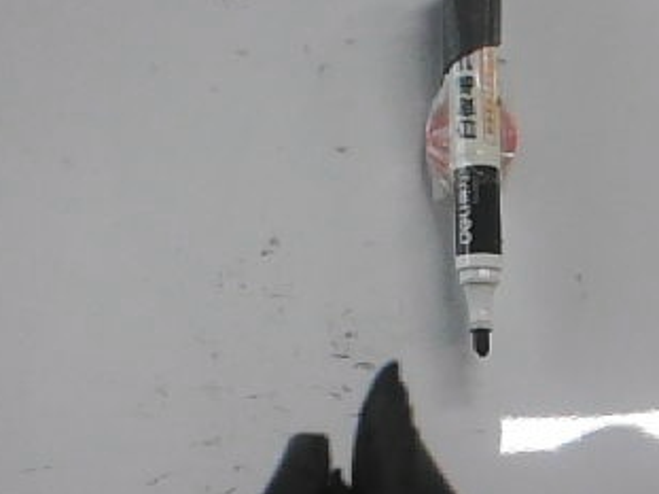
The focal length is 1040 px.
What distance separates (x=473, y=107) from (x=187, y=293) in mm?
114

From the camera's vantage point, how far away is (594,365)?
33.3cm

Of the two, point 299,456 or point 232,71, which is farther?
point 232,71

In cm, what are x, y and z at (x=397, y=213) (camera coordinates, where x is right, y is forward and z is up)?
(2.3, 35.2, 1.2)

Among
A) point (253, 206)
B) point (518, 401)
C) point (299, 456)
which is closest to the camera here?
point (299, 456)

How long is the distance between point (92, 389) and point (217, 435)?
4.5 centimetres

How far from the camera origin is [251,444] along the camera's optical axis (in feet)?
1.113

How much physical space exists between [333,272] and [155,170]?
7.2 cm

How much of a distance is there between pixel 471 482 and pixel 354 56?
151mm

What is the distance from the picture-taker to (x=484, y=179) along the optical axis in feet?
1.067

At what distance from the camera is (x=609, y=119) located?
0.351 metres

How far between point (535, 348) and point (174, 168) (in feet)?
0.451

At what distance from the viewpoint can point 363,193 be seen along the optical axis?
0.355 meters

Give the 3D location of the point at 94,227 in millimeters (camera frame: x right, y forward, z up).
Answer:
(-81, 361, 7)

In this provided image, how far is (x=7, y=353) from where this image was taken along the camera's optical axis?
13.93 inches

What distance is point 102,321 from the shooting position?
1.159 feet

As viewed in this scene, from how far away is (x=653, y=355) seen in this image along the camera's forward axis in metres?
0.331

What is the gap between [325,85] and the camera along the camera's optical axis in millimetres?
365

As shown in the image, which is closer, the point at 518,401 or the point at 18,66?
the point at 518,401

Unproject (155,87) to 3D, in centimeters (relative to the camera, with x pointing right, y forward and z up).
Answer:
(-6.1, 37.1, 5.6)

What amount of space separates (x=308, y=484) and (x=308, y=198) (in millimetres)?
249

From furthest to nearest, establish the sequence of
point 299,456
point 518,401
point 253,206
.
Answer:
point 253,206
point 518,401
point 299,456
